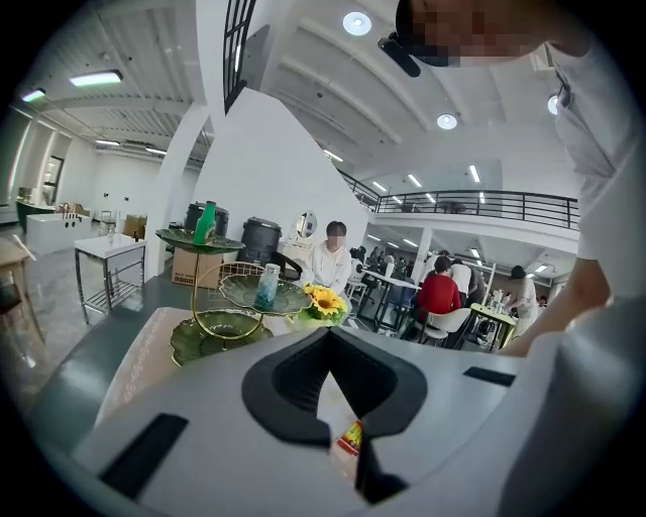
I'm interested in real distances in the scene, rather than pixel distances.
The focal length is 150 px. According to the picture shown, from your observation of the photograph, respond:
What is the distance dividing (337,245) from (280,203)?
1.866 m

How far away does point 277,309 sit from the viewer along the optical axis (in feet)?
0.922

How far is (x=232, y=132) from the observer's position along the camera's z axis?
2075 mm

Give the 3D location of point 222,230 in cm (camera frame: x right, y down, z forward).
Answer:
(-147.4, -34.7, 193.6)

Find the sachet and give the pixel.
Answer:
[350, 436]

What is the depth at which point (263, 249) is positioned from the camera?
216.7 centimetres

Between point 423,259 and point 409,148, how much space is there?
16.092 ft

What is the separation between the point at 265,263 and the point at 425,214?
483.6 centimetres

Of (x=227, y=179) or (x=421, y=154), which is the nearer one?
(x=227, y=179)

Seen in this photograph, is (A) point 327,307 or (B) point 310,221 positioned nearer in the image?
(A) point 327,307

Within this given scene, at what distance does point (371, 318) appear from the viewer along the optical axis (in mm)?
2242

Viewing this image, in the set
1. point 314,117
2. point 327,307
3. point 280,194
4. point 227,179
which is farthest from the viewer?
point 314,117

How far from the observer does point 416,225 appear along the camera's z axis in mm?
4607

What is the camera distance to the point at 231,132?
2066mm

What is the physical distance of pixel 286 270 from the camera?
213.7cm

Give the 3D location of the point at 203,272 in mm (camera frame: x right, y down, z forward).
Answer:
(-1546, 220, 1628)

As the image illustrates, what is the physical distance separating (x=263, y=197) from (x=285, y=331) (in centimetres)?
274.0

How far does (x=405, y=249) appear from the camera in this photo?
27.189 ft
